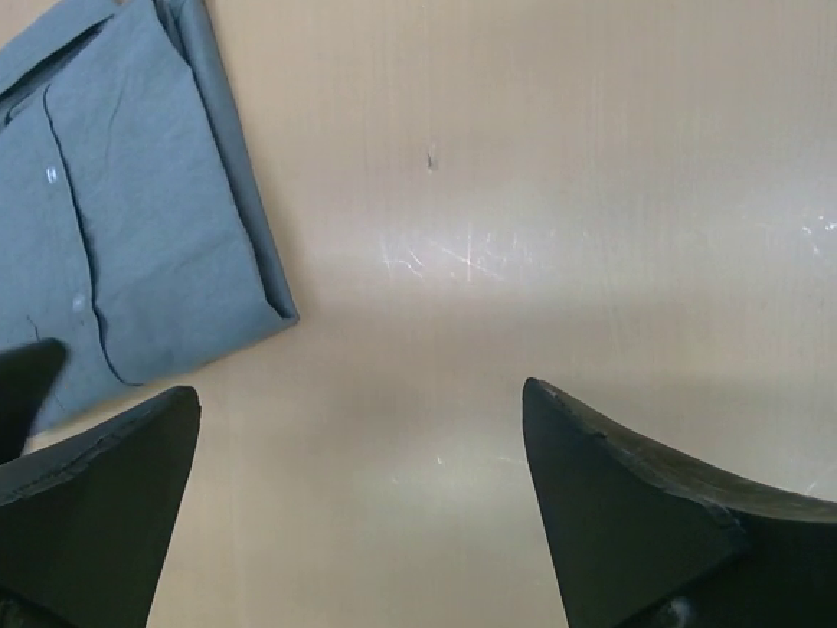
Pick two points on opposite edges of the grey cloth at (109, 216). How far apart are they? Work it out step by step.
Physical size ≈ 24.3 cm
Endpoints: (48, 11), (157, 377)
Size in pixels = √((157 - 48)² + (377 - 11)²) = 382 px
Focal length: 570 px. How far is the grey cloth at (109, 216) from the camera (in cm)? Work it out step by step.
Depth = focal length · physical size / size in pixels = 570 · 24.3 / 382 = 36.3 cm
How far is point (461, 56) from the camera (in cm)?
25.5
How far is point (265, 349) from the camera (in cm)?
31.9
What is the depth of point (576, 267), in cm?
23.4
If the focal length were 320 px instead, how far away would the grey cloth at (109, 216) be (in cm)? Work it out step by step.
Depth = focal length · physical size / size in pixels = 320 · 24.3 / 382 = 20.4 cm
